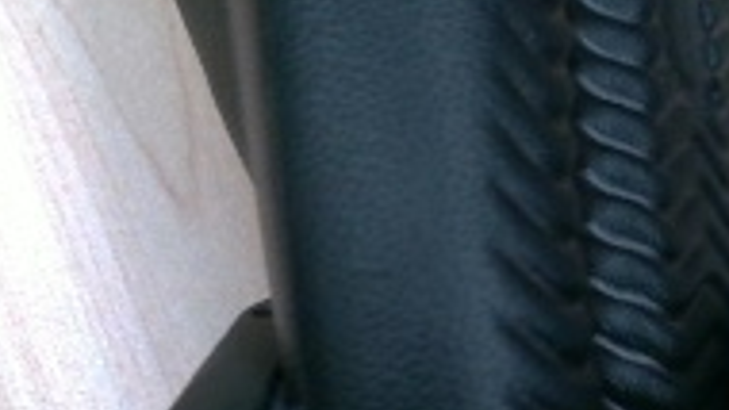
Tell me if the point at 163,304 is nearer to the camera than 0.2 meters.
yes

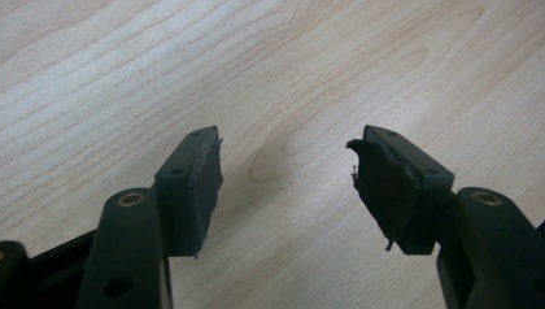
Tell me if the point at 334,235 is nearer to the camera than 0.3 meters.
yes

